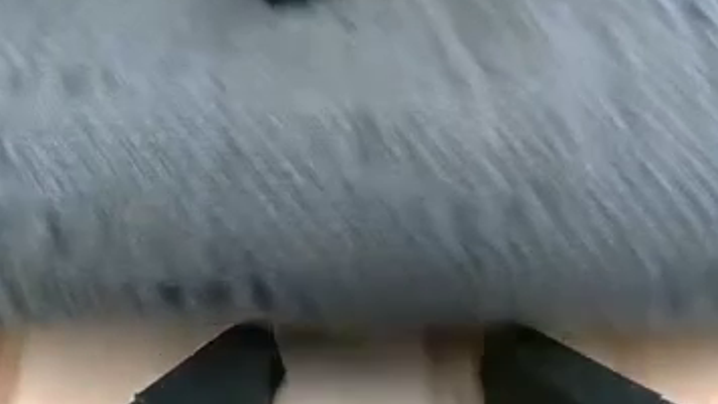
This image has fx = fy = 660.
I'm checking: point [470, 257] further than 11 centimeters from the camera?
Nope.
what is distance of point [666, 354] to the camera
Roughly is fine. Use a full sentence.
In this image, the depth of point [666, 354] is roughly 10 centimeters.
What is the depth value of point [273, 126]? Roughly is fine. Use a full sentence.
The camera depth at point [273, 126] is 9 centimeters.
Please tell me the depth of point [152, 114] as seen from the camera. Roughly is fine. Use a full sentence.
From the lens, point [152, 114] is about 9 centimeters away.
